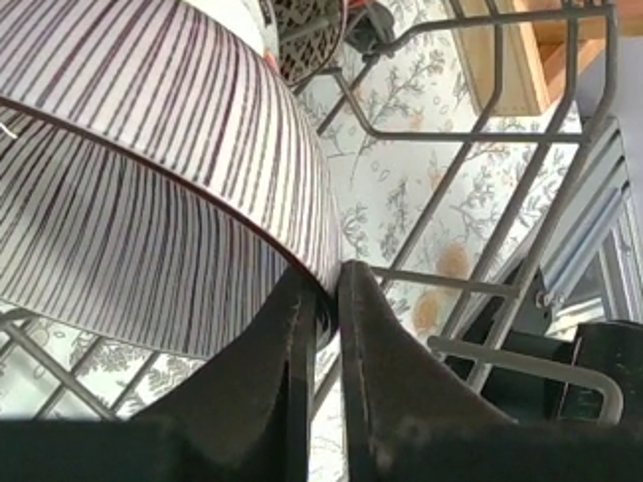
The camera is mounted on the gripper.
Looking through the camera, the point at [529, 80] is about 511mm away.
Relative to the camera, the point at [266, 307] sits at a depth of 108mm.
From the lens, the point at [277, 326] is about 104mm away.
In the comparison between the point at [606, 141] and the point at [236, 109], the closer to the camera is the point at [236, 109].
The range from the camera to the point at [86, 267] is 183mm.
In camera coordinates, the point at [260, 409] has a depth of 77mm.
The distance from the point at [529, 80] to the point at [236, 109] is 434mm.
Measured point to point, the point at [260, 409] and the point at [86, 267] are 118mm apart.
